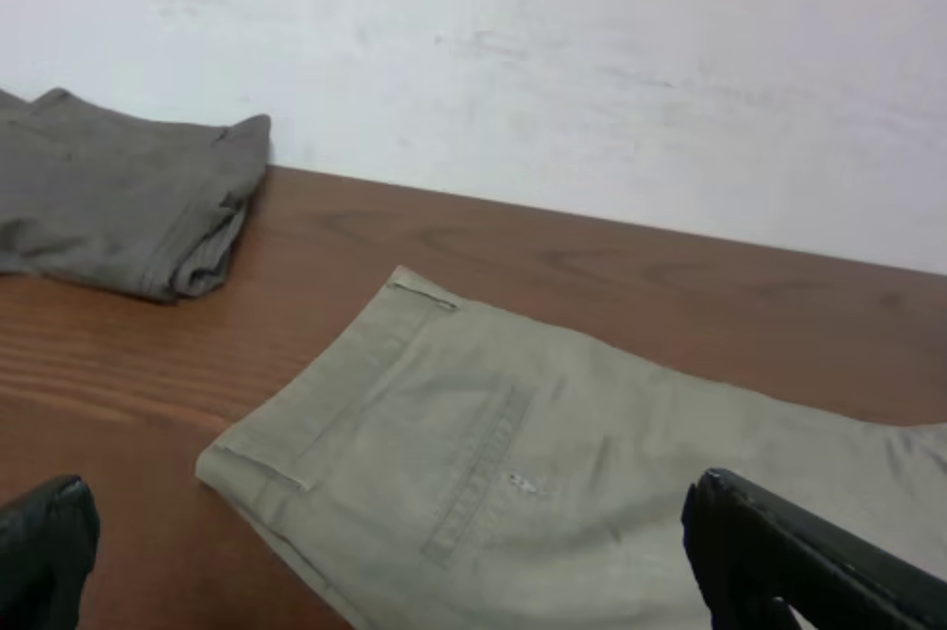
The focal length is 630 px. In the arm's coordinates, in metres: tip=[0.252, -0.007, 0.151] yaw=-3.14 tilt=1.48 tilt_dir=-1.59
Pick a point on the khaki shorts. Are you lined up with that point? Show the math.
Khaki shorts: at (461, 469)
Going straight down, the gripper lands: below the picture
Offset right in the picture ≈ 0.067 m
Offset up in the picture ≈ 0.159 m
Picture right, in the arm's axes = (cos(yaw), sin(yaw)) = (cos(-3.14), sin(-3.14)) = (-1.000, -0.002)
Picture up, in the arm's axes = (-sin(yaw), cos(yaw)) = (0.002, -1.000)
Move = offset right · picture right + offset up · picture up = 0.067 · (-1.000, -0.002) + 0.159 · (0.002, -1.000) = (-0.067, -0.159) m
Target = tip + move = (0.252, -0.007) + (-0.067, -0.159) = (0.185, -0.166) m
Distance to move = √((-0.067)² + (-0.159)²) = 0.173 m
Lined up (within 0.02 m)? 0.173 ≥ 0.02, so no
